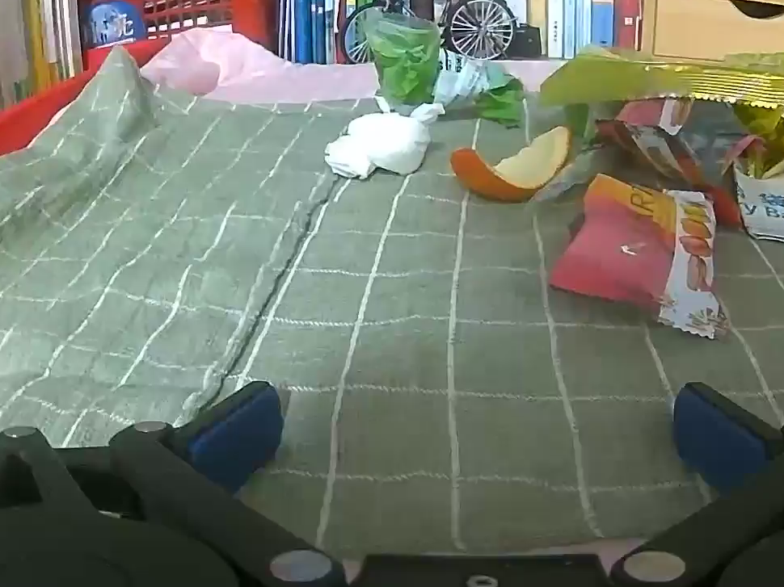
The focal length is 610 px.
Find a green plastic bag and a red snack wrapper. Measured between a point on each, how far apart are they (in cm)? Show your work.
Green plastic bag: at (409, 60), depth ≈ 31.8 cm
Red snack wrapper: at (635, 254), depth ≈ 18.9 cm
Offset in the image plane ≈ 13.6 cm
Depth offset = 31.8 − 18.9 = 12.9 cm
Total distance = √(offset in the image plane² + depth offset²) = √(13.6² + 12.9²) = 18.7 cm
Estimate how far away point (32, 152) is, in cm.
28.8
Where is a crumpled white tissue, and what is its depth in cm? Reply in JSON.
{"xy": [381, 145], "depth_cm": 27.7}
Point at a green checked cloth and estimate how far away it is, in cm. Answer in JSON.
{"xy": [162, 262], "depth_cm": 21.3}
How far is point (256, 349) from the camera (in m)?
0.175
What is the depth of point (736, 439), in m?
0.110
